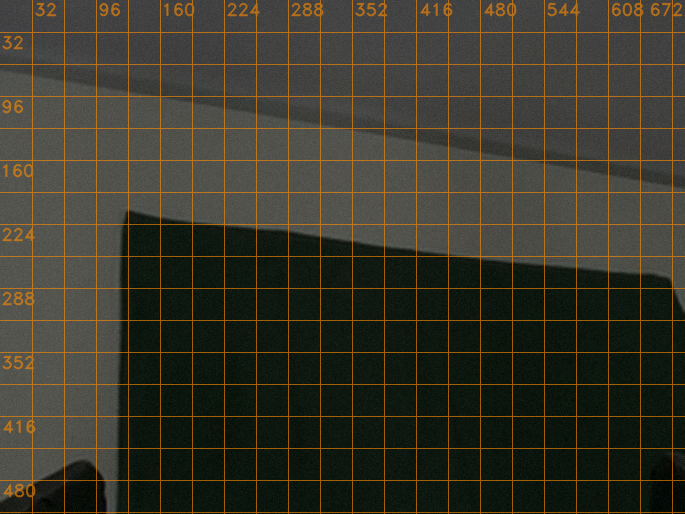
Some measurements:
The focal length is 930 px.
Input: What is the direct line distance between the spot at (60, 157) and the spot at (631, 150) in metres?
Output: about 0.541 metres
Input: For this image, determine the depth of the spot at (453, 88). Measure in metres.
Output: about 0.835 metres
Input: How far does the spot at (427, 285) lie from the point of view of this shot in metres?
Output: about 0.725 metres
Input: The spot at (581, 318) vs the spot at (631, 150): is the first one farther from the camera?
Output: no
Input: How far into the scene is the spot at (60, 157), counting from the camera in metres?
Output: about 0.697 metres
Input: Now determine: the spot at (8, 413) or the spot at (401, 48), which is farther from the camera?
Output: the spot at (401, 48)
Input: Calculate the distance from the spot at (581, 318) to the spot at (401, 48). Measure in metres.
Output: about 0.269 metres
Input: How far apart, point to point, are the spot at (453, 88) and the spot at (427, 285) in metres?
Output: about 0.205 metres
